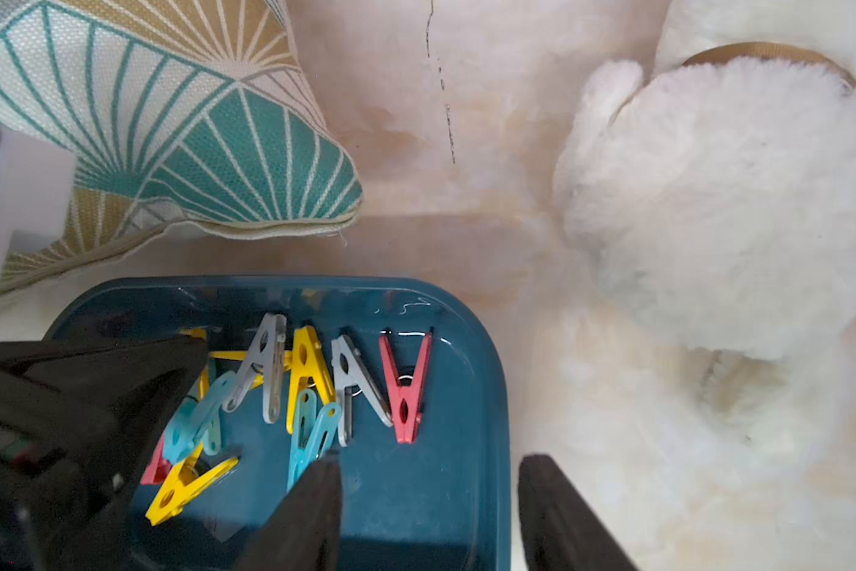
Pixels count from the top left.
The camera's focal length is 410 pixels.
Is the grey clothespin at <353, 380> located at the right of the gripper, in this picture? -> No
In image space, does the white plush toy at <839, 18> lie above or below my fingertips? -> Above
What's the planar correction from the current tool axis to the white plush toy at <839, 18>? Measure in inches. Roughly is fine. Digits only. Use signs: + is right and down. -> [6, -4]
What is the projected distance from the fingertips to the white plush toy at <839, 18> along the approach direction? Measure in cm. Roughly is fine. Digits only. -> 11
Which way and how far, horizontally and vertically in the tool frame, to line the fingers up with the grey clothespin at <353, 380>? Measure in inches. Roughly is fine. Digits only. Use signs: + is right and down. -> [-2, 3]
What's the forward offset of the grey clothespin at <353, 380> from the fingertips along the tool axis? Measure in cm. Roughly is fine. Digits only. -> 12
